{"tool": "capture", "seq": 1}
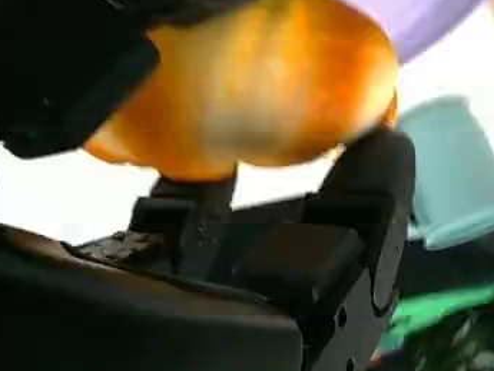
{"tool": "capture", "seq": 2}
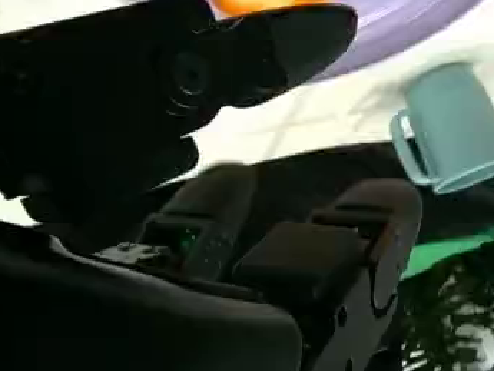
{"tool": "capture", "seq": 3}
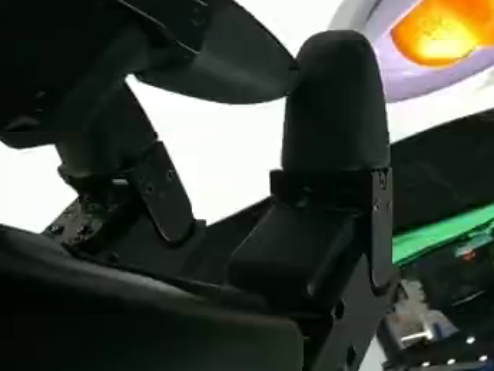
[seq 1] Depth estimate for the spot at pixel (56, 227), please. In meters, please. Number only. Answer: 0.438
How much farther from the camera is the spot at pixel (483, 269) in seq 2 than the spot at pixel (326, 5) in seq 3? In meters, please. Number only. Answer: 3.695
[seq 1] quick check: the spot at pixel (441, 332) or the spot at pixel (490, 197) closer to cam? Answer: spot at pixel (490, 197)
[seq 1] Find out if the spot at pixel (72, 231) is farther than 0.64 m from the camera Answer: no
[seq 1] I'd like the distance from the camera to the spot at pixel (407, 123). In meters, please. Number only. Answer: 0.420
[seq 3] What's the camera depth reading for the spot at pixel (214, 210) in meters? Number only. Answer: 0.589
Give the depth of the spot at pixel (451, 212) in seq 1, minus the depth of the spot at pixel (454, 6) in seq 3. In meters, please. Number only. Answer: 0.118
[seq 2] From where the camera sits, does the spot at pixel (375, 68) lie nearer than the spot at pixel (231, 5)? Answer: no
